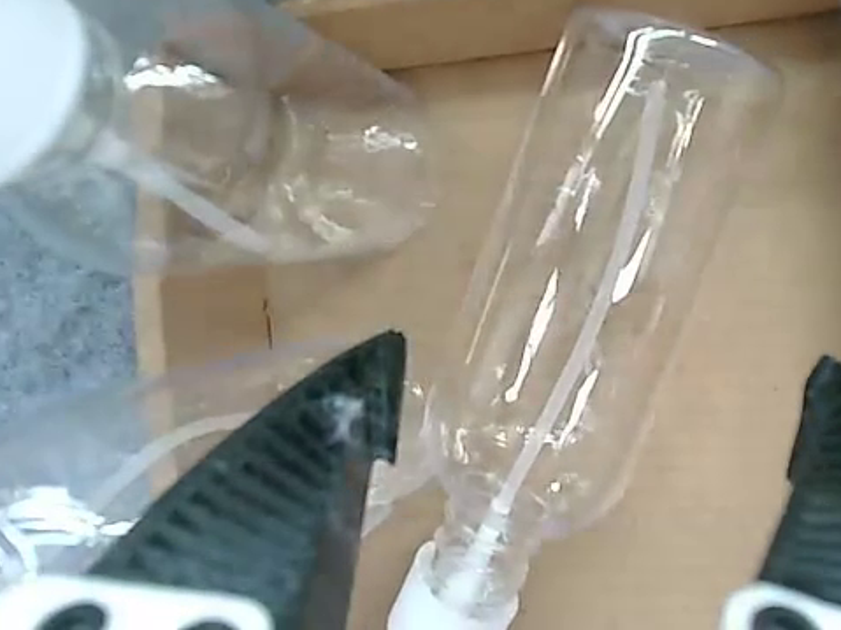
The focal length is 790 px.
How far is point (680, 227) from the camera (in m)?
0.165
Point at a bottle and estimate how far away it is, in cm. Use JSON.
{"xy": [569, 262], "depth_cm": 17.0}
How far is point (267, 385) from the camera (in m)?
0.173
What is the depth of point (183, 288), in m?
0.154
